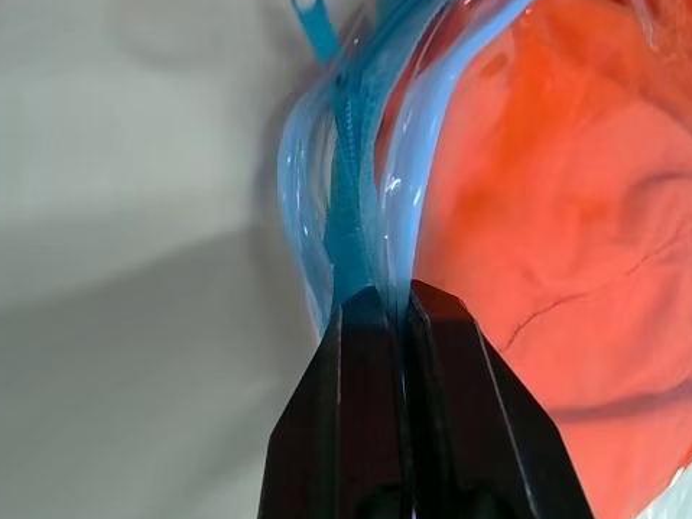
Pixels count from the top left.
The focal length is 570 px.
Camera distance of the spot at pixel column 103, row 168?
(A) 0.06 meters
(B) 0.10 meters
B
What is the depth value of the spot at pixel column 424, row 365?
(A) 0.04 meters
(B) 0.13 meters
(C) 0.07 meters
C
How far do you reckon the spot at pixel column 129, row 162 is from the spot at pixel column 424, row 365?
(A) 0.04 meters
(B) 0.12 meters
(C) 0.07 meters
C
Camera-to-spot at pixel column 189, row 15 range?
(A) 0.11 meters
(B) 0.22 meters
A
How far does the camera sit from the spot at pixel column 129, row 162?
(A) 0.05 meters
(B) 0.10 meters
B
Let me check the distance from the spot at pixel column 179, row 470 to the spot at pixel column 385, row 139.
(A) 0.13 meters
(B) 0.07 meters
B
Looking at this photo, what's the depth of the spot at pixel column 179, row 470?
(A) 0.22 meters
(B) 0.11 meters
B
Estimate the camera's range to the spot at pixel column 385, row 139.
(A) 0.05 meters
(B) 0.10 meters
B
